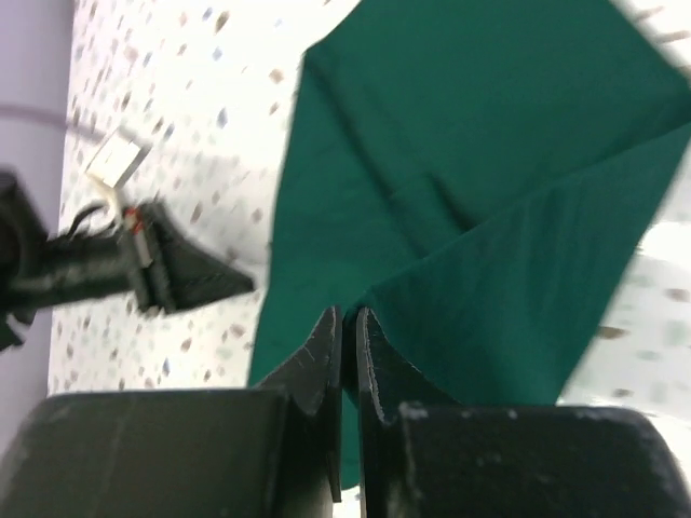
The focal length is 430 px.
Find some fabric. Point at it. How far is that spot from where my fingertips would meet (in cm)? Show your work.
Where the fingertips would meet: pixel (350, 317), depth ≈ 14.9 cm
Fabric: pixel (486, 150), depth ≈ 36.0 cm
Forward = object depth − fingertip depth = 36.0 − 14.9 = 21.1 cm
Right of the fingertips ≈ 11.4 cm
Down from the fingertips ≈ -11.6 cm
Total distance = √(forward² + right² + down²) = √(21.1² + 11.4² + (-11.6)²) = 26.6 cm
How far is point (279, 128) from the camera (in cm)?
45.4
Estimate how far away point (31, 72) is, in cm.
60.3
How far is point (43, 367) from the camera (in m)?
0.718
